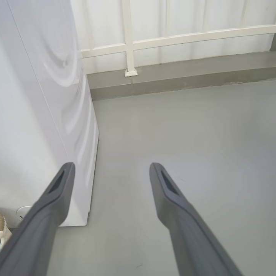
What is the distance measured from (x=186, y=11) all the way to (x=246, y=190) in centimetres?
87.9

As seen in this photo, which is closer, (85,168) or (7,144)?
(7,144)

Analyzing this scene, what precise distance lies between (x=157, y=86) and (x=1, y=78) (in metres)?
0.890

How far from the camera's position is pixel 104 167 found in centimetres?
65.1

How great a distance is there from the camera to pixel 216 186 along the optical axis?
0.570 metres

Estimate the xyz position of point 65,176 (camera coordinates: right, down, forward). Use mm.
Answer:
(-35, 18, 87)

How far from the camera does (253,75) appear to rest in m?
1.039

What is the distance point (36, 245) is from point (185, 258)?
0.167 feet

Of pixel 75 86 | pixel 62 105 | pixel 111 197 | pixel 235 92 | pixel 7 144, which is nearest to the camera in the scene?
pixel 7 144

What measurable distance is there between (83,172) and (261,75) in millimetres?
1019

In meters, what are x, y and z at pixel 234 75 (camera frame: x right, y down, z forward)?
(0.478, -0.317, 1.036)

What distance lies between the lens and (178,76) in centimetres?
102.9

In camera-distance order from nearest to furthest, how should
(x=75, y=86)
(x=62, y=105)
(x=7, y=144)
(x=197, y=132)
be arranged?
(x=7, y=144)
(x=62, y=105)
(x=75, y=86)
(x=197, y=132)

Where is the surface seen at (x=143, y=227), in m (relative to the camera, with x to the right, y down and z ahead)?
(0.013, 0.224, 0.485)

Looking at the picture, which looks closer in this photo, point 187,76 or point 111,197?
point 111,197

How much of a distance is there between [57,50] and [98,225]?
43.0cm

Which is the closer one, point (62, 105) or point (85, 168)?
point (62, 105)

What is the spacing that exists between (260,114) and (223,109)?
5.13 inches

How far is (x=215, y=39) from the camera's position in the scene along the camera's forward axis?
3.727 ft

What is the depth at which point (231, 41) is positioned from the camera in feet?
3.765

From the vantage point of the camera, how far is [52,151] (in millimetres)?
304

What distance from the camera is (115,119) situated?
2.914ft

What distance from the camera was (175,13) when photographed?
980mm
